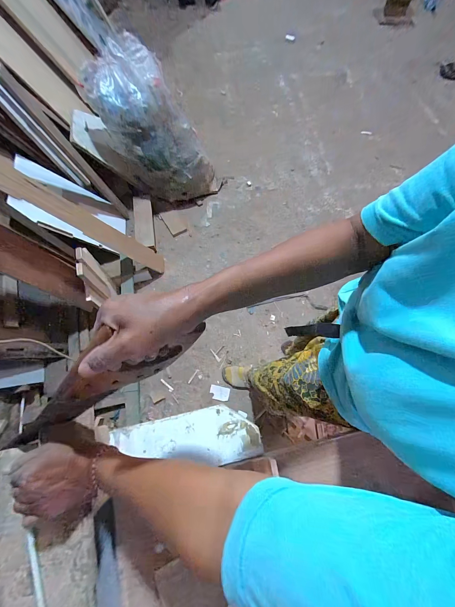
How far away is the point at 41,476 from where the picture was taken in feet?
0.951

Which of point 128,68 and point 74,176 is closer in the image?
point 128,68

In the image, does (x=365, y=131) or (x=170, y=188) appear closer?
(x=170, y=188)

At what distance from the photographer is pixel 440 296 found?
20.0cm

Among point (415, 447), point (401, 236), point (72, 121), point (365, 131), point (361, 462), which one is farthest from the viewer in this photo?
point (365, 131)

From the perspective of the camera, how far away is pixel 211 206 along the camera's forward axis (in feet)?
4.873

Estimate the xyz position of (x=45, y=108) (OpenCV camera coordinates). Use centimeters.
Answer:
(-81.2, -86.8, 112.9)

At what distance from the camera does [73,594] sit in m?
0.301

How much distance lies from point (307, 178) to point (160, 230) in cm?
97.2

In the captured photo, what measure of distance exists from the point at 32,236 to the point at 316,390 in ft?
4.120

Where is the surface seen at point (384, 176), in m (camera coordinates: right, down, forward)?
(1.021, -0.823, 1.640)

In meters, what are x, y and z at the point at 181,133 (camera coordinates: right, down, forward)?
(-0.227, -0.842, 1.250)

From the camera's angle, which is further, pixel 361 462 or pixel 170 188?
pixel 170 188

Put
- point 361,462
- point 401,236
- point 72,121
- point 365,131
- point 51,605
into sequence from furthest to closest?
1. point 365,131
2. point 72,121
3. point 361,462
4. point 51,605
5. point 401,236

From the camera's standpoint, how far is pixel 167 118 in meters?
1.176

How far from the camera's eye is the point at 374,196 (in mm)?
1616

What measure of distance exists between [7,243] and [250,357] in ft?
3.624

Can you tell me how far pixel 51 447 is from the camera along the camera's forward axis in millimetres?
310

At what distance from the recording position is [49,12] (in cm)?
149.7

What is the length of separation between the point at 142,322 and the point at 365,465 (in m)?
0.436

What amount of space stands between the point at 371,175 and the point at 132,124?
4.772 feet

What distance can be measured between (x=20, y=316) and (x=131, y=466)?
1117 millimetres

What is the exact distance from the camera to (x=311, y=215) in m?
1.474
